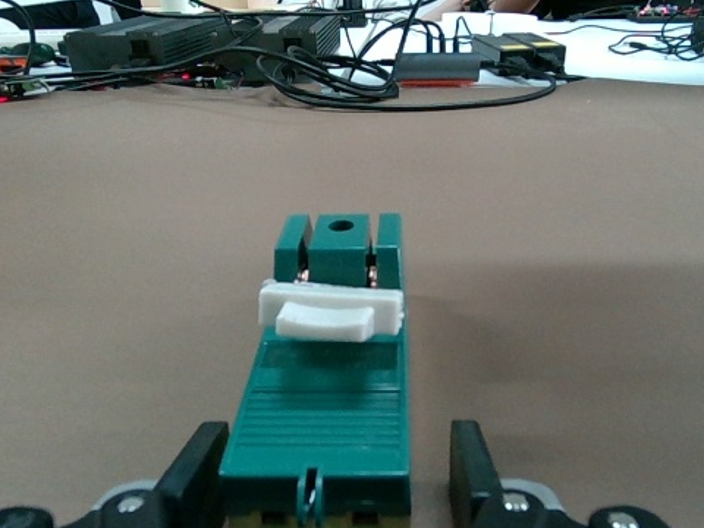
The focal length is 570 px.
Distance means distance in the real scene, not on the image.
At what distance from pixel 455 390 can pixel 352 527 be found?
0.068 m

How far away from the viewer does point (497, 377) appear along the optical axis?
193 millimetres

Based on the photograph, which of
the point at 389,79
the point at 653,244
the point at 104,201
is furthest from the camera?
the point at 389,79

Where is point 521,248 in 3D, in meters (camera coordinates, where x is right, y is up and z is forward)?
(0.083, 0.008, 0.273)

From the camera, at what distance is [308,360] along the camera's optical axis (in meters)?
0.159

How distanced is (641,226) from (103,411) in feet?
0.856

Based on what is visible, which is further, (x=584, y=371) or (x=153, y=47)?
(x=153, y=47)

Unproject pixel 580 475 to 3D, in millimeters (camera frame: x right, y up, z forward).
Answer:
(64, -59, 155)

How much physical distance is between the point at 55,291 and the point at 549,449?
21.7cm

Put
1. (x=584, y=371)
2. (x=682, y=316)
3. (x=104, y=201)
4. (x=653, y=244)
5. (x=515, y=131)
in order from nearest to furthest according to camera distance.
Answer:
(x=584, y=371)
(x=682, y=316)
(x=653, y=244)
(x=104, y=201)
(x=515, y=131)

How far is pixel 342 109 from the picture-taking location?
523 mm

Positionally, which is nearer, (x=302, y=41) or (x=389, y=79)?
(x=389, y=79)

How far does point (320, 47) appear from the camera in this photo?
655mm

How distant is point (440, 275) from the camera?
0.256 metres

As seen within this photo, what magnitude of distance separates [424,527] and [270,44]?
1.930ft

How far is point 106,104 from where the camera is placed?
0.575 m

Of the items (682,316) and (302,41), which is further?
(302,41)

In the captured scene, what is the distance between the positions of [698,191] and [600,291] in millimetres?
144

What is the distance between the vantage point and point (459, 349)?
0.681 ft

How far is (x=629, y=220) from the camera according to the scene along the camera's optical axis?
11.62 inches

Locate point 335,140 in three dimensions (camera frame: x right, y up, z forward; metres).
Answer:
(-0.013, 0.096, 0.442)

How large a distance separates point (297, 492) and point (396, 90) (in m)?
0.492

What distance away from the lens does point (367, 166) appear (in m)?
0.385
